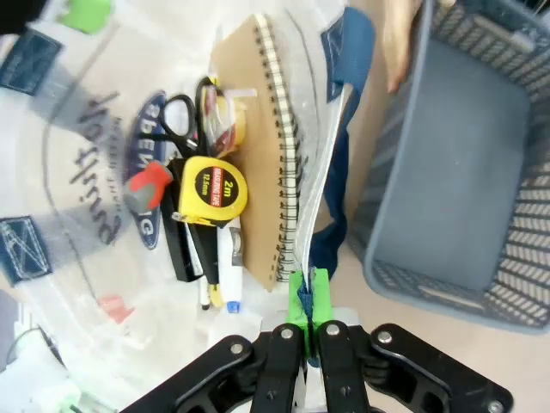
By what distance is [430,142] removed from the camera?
361mm

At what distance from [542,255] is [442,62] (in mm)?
293

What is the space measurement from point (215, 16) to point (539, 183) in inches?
19.17

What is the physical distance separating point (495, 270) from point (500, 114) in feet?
0.759

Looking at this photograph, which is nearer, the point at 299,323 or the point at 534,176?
the point at 299,323

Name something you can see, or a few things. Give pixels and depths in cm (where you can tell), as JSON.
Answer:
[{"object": "brown spiral notebook", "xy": [250, 129]}, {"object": "navy handle", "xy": [352, 60], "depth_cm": 15.3}, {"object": "dark grey basket", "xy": [468, 164], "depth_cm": 36.3}, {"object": "yellow tape measure", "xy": [212, 191]}]

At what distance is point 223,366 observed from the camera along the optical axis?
0.105 metres

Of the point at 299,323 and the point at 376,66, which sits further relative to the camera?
the point at 376,66

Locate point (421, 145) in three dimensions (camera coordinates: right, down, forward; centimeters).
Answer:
(18.6, -8.5, 36.1)

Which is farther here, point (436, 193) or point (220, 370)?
point (436, 193)

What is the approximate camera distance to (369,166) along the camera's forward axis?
35.9 centimetres

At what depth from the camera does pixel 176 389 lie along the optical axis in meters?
0.094

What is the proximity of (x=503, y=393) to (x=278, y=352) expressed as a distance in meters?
0.082

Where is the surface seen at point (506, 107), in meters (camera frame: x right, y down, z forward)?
(0.350, -0.160, 0.359)

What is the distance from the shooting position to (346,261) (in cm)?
36.3

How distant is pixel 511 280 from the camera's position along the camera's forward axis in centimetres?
33.6

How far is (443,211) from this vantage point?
0.365 metres

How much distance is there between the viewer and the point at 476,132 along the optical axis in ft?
1.186
